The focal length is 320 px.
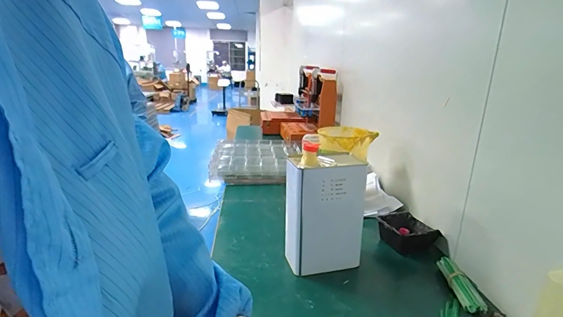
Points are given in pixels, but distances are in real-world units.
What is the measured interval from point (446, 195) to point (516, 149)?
0.857 feet

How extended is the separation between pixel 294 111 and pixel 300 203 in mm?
1473

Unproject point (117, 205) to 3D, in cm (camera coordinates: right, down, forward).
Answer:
(-10.0, 2.8, 19.8)

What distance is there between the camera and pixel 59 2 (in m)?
0.200

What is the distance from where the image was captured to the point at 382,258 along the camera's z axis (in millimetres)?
837

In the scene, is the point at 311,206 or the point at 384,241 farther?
the point at 384,241

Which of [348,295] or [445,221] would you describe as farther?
[445,221]

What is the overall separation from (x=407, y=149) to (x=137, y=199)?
3.406 ft

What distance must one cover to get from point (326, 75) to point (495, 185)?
1190mm

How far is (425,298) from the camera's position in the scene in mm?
687

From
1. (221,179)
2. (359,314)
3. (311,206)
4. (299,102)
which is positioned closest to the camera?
(359,314)

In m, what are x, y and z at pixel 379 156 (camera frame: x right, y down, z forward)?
(0.375, -0.008, 1.237)

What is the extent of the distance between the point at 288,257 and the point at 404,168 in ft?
1.884

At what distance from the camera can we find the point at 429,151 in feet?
3.336

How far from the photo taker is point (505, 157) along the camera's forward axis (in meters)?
0.796

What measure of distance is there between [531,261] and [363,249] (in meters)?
0.389

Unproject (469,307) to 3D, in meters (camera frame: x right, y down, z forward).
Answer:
(0.365, 0.289, 0.628)

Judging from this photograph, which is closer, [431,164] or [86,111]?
[86,111]

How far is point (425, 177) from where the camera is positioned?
3.430ft

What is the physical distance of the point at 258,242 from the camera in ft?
2.982

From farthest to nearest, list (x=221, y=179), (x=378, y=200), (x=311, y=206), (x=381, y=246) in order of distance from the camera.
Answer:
(x=221, y=179), (x=378, y=200), (x=381, y=246), (x=311, y=206)

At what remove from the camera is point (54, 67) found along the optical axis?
19.1 centimetres

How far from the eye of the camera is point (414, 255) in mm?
849
